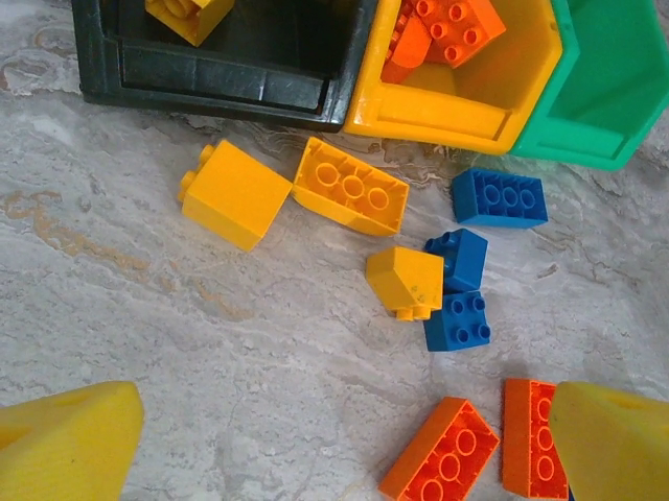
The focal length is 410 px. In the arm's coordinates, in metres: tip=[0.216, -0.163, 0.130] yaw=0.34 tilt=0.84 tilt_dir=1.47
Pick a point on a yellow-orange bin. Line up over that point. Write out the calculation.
Yellow-orange bin: pixel (475, 106)
Going straight down, the gripper lands at: (238, 388)
Gap right in the image ~ 0.115 m
Gap up in the image ~ 0.159 m
Image right, in the arm's axes = (cos(yaw), sin(yaw)) = (cos(0.34), sin(0.34)) = (0.943, 0.333)
Image up, in the arm's axes = (-sin(yaw), cos(yaw)) = (-0.333, 0.943)
Move = gap right * image right + gap up * image up = 0.115 * (0.943, 0.333) + 0.159 * (-0.333, 0.943) = (0.055, 0.188) m
Target = tip + move = (0.216, -0.163) + (0.055, 0.188) = (0.271, 0.025) m
Distance to move = sqrt(0.055**2 + 0.188**2) = 0.196 m
Lined up already (within 0.02 m)? 0.196 >= 0.02, so no
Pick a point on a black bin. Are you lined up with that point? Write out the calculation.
Black bin: pixel (254, 78)
Going straight down, the gripper lands at: (238, 388)
Gap right in the image ~ -0.012 m (as if seen from straight overhead; perspective puts the point's pixel right of the landing spot)
Gap up in the image ~ 0.139 m
Image right, in the arm's axes = (cos(yaw), sin(yaw)) = (cos(0.34), sin(0.34)) = (0.943, 0.333)
Image up, in the arm's axes = (-sin(yaw), cos(yaw)) = (-0.333, 0.943)
Move = gap right * image right + gap up * image up = -0.012 * (0.943, 0.333) + 0.139 * (-0.333, 0.943) = (-0.058, 0.127) m
Target = tip + move = (0.216, -0.163) + (-0.058, 0.127) = (0.158, -0.036) m
Distance to move = sqrt((-0.058)**2 + 0.127**2) = 0.140 m
Lined up (within 0.02 m)? 0.140 >= 0.02, so no
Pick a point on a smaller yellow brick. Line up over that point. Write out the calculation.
Smaller yellow brick: pixel (405, 277)
Going straight down, the gripper lands at: (238, 388)
Gap right in the image ~ 0.073 m
Gap up in the image ~ 0.055 m
Image right, in the arm's axes = (cos(yaw), sin(yaw)) = (cos(0.34), sin(0.34)) = (0.943, 0.333)
Image up, in the arm's axes = (-sin(yaw), cos(yaw)) = (-0.333, 0.943)
Move = gap right * image right + gap up * image up = 0.073 * (0.943, 0.333) + 0.055 * (-0.333, 0.943) = (0.051, 0.076) m
Target = tip + move = (0.216, -0.163) + (0.051, 0.076) = (0.267, -0.087) m
Distance to move = sqrt(0.051**2 + 0.076**2) = 0.092 m
Lined up already (within 0.02 m)? 0.092 >= 0.02, so no
